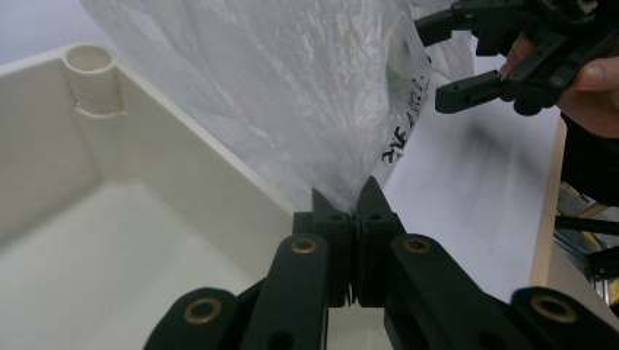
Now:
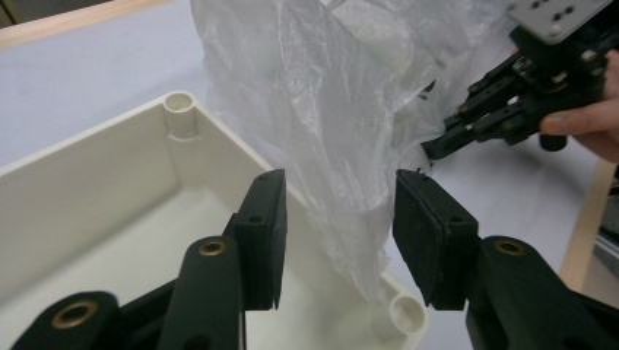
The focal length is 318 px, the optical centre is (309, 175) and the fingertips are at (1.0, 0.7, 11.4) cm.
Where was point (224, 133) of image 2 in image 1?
[161, 106]
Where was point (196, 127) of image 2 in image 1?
[119, 98]
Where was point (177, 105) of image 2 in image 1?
[86, 64]
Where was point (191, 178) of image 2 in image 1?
[115, 169]
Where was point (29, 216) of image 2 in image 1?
out of view
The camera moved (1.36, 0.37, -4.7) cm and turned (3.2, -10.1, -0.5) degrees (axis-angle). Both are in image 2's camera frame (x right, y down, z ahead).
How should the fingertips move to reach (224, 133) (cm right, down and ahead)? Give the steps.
In image 1: (161, 106)
Lens distortion: small
With the camera's turn undone = (161, 106) rotated by (-3.2, 10.1, 0.5) degrees = (226, 127)
Disparity in y = 127 - 133 = -6 px, too small to triangulate
Depth ≈ 18.7 cm
Right of the camera = (x - centre x) * depth / focal length = (224 - 309) * 18.7 / 318 = -5.0 cm
Down from the camera = (y - centre y) * depth / focal length = (133 - 175) * 18.7 / 318 = -2.5 cm
From the fingertips = (right, down, depth) - fingertips = (-5.0, -2.5, 18.7) - (1.0, 0.7, 11.4) = (-6.0, -3.2, 7.3) cm
Between the fingers? no
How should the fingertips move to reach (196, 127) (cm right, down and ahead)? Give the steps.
In image 1: (119, 98)
Lens distortion: small
With the camera's turn undone = (119, 98) rotated by (-3.2, 10.1, 0.5) degrees = (191, 121)
Disparity in y = 121 - 127 = -6 px, too small to triangulate
Depth ≈ 20.4 cm
Right of the camera = (x - centre x) * depth / focal length = (196 - 309) * 20.4 / 318 = -7.2 cm
Down from the camera = (y - centre y) * depth / focal length = (127 - 175) * 20.4 / 318 = -3.1 cm
From the fingertips = (right, down, depth) - fingertips = (-7.2, -3.1, 20.4) - (1.0, 0.7, 11.4) = (-8.2, -3.8, 9.0) cm
Between the fingers? no
